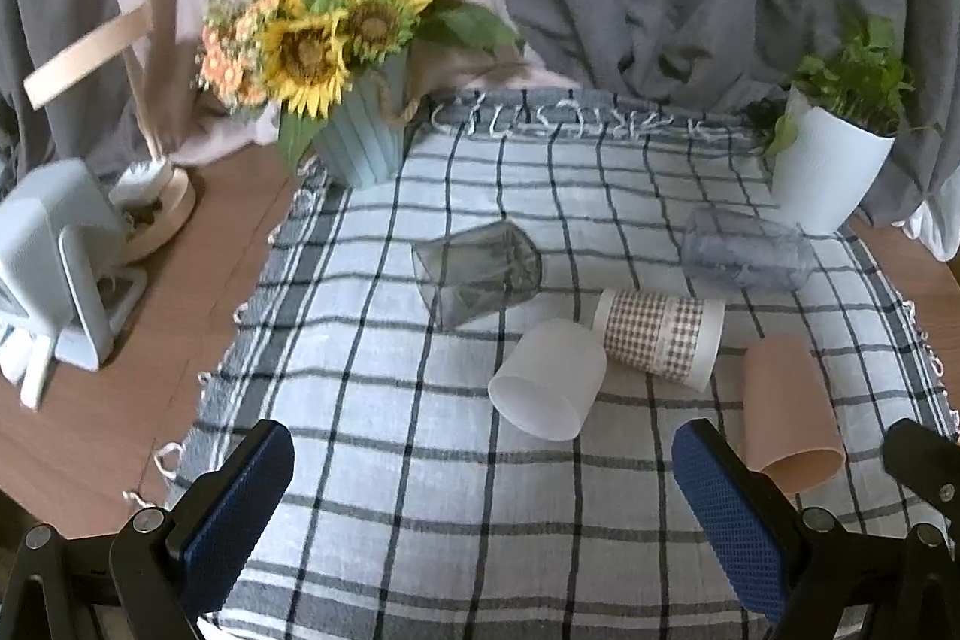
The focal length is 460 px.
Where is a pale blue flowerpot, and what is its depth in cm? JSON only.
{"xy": [360, 149], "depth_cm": 47.8}
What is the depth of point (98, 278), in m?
0.355
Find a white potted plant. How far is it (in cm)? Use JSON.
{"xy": [840, 122], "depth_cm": 33.7}
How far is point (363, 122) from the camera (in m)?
0.449
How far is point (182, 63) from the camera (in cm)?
53.5
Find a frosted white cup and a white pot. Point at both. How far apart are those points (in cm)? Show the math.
Frosted white cup: at (548, 383), depth ≈ 27.3 cm
White pot: at (824, 173), depth ≈ 39.2 cm
Gap across the image ≈ 38.2 cm
Depth gap = 39.2 - 27.3 = 11.9 cm
Total distance = √(gap across the image² + depth gap²) = √(38.2² + 11.9²) = 40.0 cm
